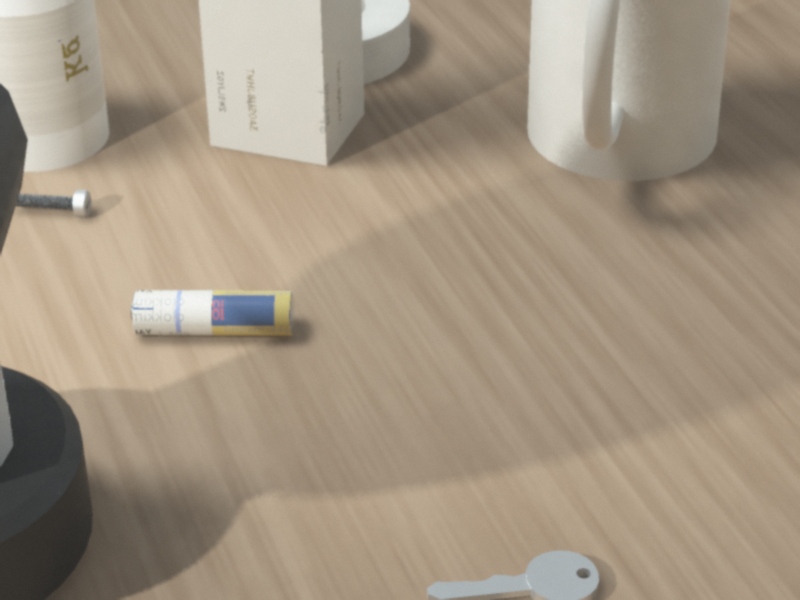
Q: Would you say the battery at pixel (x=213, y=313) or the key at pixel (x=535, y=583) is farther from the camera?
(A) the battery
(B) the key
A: (A) the battery
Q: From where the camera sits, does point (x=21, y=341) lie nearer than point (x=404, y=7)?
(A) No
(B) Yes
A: (B) Yes
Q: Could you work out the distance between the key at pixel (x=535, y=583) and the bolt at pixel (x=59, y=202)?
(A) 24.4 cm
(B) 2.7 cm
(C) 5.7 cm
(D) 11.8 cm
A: (A) 24.4 cm
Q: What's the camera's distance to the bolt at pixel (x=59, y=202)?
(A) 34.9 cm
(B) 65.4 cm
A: (B) 65.4 cm
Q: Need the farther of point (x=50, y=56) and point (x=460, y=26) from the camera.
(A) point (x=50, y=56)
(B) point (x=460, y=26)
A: (B) point (x=460, y=26)
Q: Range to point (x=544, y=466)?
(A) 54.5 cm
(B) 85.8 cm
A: (A) 54.5 cm
